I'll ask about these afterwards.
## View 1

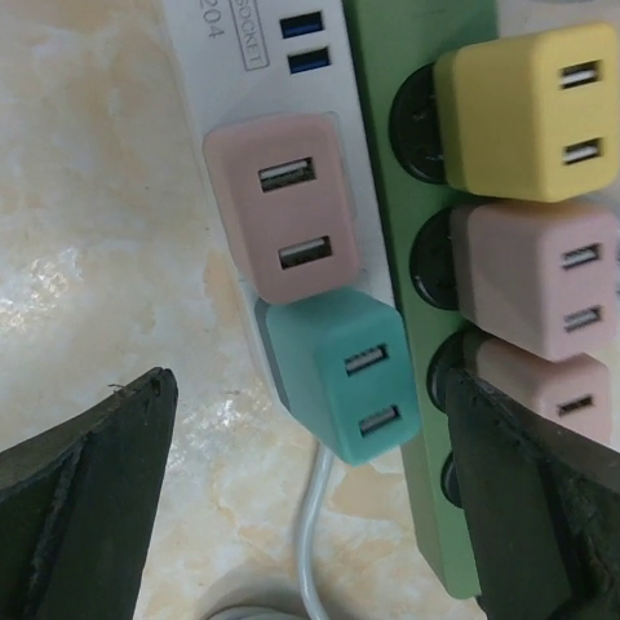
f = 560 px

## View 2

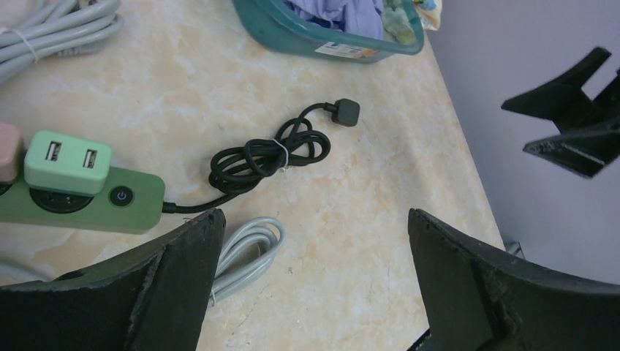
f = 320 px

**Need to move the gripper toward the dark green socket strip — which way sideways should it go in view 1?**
right

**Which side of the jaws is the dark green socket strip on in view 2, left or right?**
left

